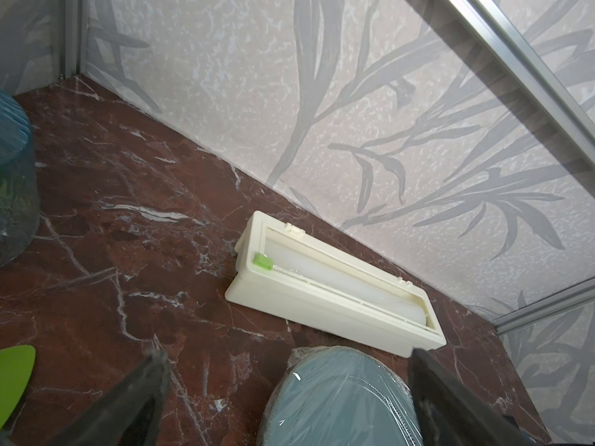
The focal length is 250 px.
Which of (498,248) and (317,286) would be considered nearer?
(317,286)

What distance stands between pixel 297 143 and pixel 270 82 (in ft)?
0.37

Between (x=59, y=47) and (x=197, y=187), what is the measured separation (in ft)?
0.98

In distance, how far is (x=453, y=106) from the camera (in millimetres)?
443

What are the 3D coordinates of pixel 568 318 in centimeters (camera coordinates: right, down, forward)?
(71.4, 23.6, 68.9)

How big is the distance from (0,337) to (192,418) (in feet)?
0.54

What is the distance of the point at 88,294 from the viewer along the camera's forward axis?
23.5 cm

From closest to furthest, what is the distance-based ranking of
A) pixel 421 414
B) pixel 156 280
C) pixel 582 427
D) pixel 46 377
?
1. pixel 421 414
2. pixel 46 377
3. pixel 156 280
4. pixel 582 427

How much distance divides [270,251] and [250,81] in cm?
29.6

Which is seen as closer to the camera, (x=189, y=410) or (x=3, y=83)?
(x=189, y=410)

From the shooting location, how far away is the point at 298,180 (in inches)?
21.43

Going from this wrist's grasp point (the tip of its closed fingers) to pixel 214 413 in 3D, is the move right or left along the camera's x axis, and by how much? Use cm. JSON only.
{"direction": "left", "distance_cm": 7.7}

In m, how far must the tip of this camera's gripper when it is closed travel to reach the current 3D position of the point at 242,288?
0.20

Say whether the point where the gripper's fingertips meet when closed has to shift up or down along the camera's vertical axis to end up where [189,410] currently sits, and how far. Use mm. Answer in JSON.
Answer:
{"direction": "down", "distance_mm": 113}

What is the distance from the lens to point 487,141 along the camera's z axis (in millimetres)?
476

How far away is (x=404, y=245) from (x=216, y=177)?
0.48m

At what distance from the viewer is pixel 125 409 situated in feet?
0.23

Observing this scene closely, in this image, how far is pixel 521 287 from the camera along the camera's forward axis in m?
0.71

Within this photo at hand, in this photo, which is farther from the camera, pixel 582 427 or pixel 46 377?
pixel 582 427

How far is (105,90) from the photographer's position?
0.41 meters

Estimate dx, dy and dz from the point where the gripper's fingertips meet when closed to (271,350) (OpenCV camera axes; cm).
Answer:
(-2.9, 9.8, 21.4)

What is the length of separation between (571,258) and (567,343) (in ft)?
0.70

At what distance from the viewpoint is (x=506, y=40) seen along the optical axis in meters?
0.35

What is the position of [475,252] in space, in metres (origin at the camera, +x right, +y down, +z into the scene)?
(0.444, 0.068, 0.644)

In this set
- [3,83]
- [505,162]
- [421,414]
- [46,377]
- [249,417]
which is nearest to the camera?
[421,414]

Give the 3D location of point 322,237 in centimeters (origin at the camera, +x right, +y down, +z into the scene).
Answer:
(5.0, 2.8, 51.9)

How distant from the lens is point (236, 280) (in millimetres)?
286
